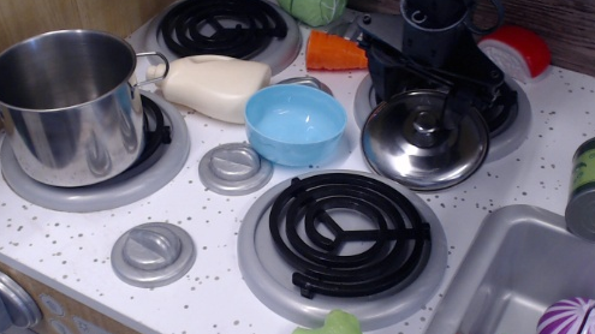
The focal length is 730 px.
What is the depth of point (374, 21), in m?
0.482
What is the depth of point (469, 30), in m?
0.473
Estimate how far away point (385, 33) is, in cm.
47.8
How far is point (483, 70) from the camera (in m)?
0.461
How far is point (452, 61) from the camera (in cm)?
46.5
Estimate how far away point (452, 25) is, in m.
0.422
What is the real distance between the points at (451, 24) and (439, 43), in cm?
2.2
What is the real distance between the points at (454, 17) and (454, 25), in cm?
0.5
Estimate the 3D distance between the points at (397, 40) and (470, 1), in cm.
7.5
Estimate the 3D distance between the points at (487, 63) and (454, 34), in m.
0.032
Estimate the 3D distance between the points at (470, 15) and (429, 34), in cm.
4.1
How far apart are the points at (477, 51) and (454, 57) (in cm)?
1.5
